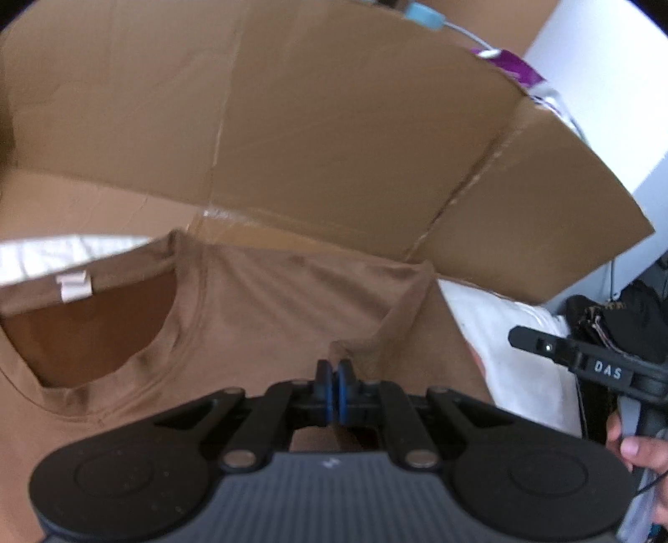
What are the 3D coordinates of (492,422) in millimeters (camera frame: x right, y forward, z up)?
(46, 74, -37)

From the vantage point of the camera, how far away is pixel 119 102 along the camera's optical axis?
0.182 meters

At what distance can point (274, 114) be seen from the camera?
0.200 metres

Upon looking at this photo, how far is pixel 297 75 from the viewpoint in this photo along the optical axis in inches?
6.86

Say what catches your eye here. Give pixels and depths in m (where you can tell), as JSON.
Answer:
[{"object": "brown T-shirt", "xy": [272, 301], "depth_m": 0.221}, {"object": "dark bag", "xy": [626, 313]}]

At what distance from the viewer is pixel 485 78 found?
0.157 m

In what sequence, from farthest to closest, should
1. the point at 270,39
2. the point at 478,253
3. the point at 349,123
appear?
the point at 478,253
the point at 349,123
the point at 270,39

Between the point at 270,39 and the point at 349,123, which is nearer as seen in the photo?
the point at 270,39

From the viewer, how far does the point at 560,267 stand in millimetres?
273

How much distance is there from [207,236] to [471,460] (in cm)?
25.0

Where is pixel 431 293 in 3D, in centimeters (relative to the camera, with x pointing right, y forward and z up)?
(9.3, 28.1, 0.1)

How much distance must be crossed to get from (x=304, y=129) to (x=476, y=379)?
0.250 metres

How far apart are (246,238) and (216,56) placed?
0.506 feet

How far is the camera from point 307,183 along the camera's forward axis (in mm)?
248

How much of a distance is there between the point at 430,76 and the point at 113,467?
0.810 feet

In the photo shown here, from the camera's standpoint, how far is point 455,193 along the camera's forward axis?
0.775ft

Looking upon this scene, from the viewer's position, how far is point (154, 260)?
7.95 inches

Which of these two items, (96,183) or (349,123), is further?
(96,183)
